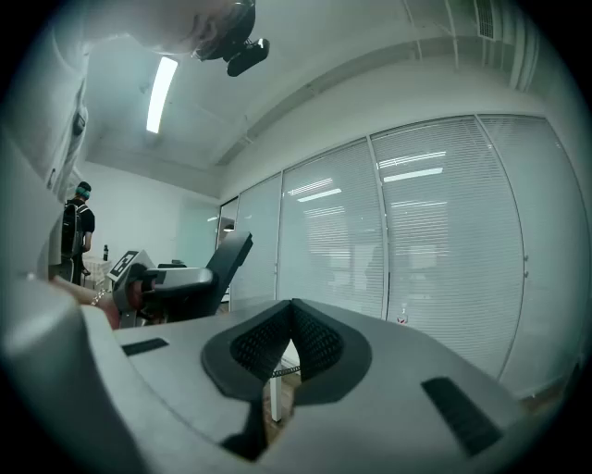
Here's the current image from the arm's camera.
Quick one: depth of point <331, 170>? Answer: approx. 1.32 meters
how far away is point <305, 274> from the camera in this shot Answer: approx. 1.31 meters
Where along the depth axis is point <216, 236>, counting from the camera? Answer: approx. 2.97 meters
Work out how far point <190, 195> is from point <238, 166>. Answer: approx. 1.26 meters
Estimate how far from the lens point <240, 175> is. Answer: approx. 2.59 meters
